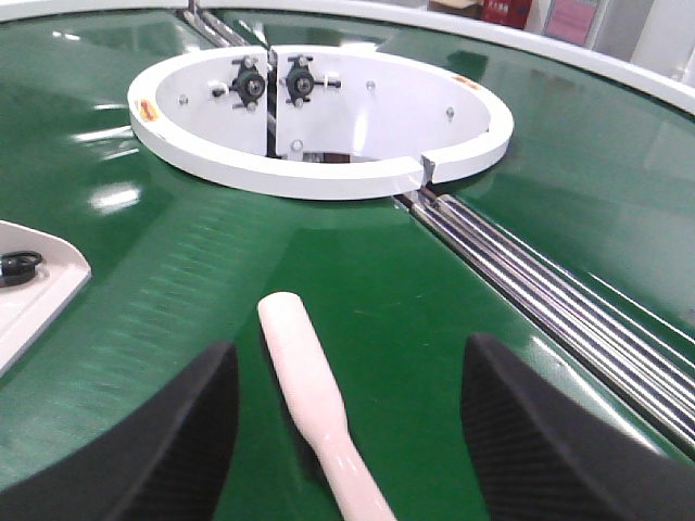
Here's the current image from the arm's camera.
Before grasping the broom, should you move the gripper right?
nope
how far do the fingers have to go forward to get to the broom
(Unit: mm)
223 mm
